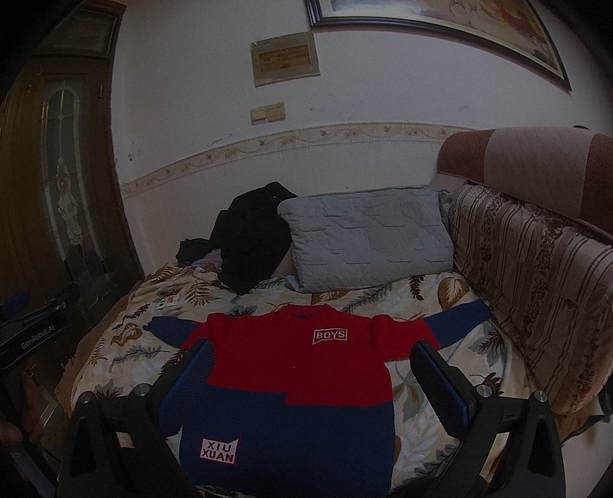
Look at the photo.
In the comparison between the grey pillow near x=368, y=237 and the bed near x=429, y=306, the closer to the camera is the bed.
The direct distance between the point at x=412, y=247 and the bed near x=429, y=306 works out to 0.22 metres.
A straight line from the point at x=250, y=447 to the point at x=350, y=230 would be 0.67 metres long.
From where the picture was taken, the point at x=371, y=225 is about 0.76 metres away.
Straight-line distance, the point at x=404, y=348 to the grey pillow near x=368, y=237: 0.39 metres.
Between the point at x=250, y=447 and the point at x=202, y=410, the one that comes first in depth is the point at x=250, y=447.
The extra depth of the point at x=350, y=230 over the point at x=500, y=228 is 0.30 metres.
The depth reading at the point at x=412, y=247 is 0.73 metres.
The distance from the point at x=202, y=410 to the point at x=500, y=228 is 0.83 metres.
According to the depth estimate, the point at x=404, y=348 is 0.49 metres from the camera.
